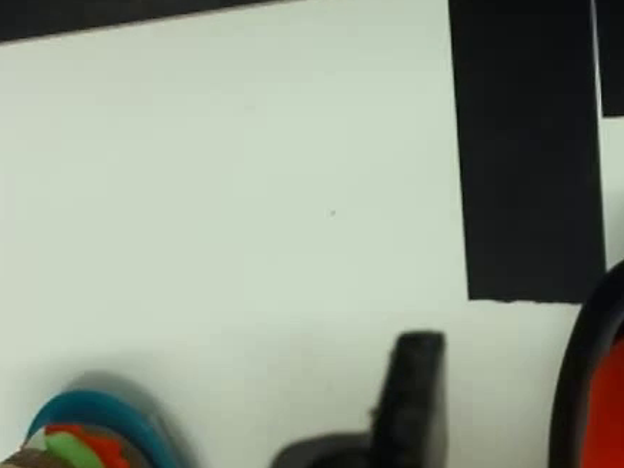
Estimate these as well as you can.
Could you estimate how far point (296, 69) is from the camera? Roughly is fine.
About 37 centimetres
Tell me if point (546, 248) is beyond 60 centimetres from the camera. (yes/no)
No
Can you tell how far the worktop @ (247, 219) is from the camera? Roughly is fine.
About 40 centimetres
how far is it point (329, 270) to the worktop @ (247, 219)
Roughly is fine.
About 4 centimetres
